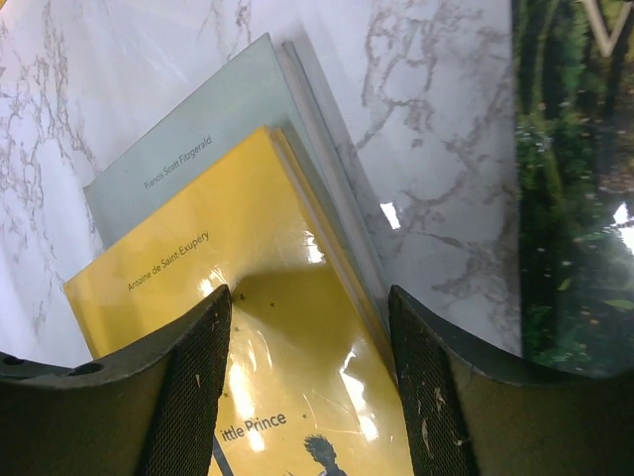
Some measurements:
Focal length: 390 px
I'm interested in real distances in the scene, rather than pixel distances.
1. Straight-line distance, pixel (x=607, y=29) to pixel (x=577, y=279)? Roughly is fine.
7cm
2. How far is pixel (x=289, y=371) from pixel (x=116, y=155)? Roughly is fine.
17cm
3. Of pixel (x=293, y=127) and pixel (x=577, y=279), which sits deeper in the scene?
pixel (x=293, y=127)
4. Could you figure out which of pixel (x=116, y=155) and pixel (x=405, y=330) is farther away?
pixel (x=116, y=155)
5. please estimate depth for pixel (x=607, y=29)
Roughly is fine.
10cm
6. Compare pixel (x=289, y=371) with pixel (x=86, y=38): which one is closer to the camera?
pixel (x=289, y=371)
